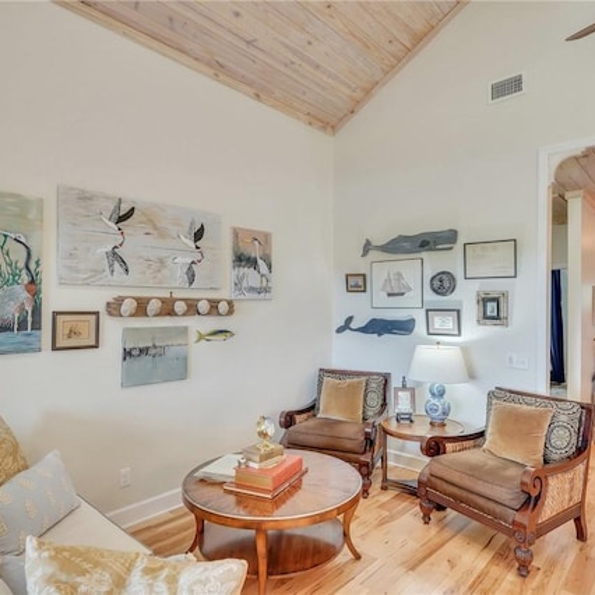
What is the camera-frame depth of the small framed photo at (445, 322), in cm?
385.5
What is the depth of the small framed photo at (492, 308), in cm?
357.8
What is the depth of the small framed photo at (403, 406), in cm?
364.3
